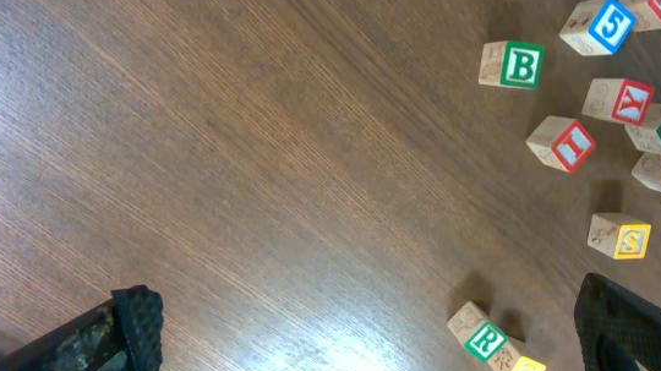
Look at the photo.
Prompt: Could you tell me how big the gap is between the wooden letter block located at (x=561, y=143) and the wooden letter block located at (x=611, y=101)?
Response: about 1.9 centimetres

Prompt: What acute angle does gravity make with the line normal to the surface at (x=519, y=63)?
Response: about 1°

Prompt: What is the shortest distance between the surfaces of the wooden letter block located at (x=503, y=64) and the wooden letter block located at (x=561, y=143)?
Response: about 3.9 centimetres

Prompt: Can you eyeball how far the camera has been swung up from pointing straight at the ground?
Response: about 17°

